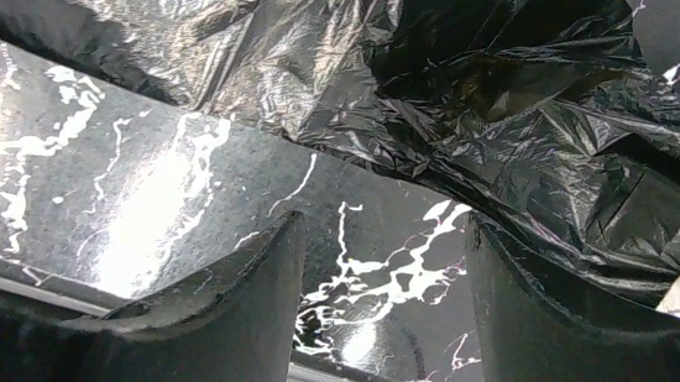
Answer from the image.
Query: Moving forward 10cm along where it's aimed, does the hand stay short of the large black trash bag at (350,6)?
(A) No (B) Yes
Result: A
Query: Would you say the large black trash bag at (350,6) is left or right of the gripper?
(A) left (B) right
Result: A
